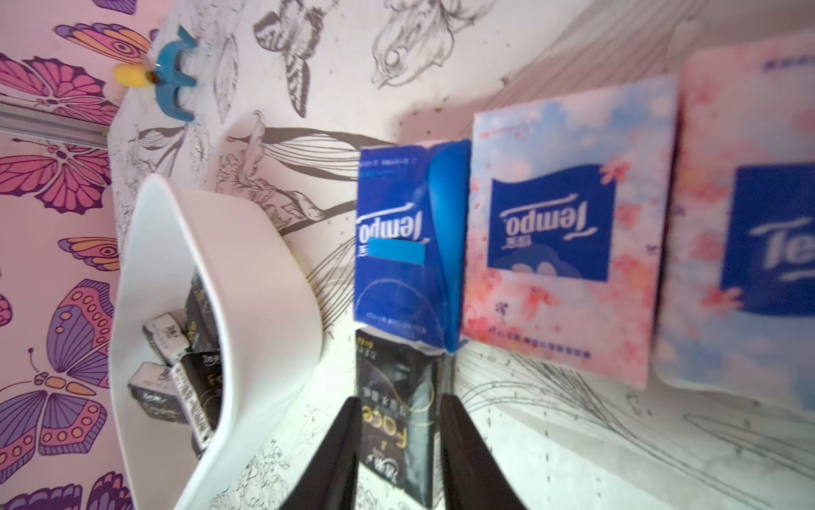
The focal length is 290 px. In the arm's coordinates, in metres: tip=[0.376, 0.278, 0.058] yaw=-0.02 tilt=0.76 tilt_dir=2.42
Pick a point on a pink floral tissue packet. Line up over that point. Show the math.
Pink floral tissue packet: pixel (570, 171)
Going straight down, the gripper lands at: (440, 383)
Offset right in the picture ≈ 0.047 m
Offset up in the picture ≈ 0.072 m
Picture right, in the arm's axes = (cos(yaw), sin(yaw)) = (cos(-0.02), sin(-0.02)) = (1.000, -0.020)
Picture up, in the arm's axes = (-sin(yaw), cos(yaw)) = (0.020, 1.000)
Move = offset right · picture right + offset up · picture up = 0.047 · (1.000, -0.020) + 0.072 · (0.020, 1.000) = (0.048, 0.071) m
Goal = tip + move = (0.376, 0.278) + (0.048, 0.071) = (0.424, 0.349) m
Length of the move = √(0.048² + 0.071²) = 0.086 m
Already lined up (within 0.02 m)? 0.086 ≥ 0.02, so no
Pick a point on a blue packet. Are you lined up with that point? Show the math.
Blue packet: pixel (414, 181)
Going straight down, the gripper lands at: (440, 383)
Offset right in the picture ≈ -0.004 m
Offset up in the picture ≈ 0.075 m
Picture right, in the arm's axes = (cos(yaw), sin(yaw)) = (cos(-0.02), sin(-0.02)) = (1.000, -0.020)
Picture up, in the arm's axes = (-sin(yaw), cos(yaw)) = (0.020, 1.000)
Move = offset right · picture right + offset up · picture up = -0.004 · (1.000, -0.020) + 0.075 · (0.020, 1.000) = (-0.003, 0.075) m
Goal = tip + move = (0.376, 0.278) + (-0.003, 0.075) = (0.373, 0.353) m
Length of the move = √((-0.003)² + 0.075²) = 0.075 m
Lined up (within 0.02 m)? 0.075 ≥ 0.02, so no
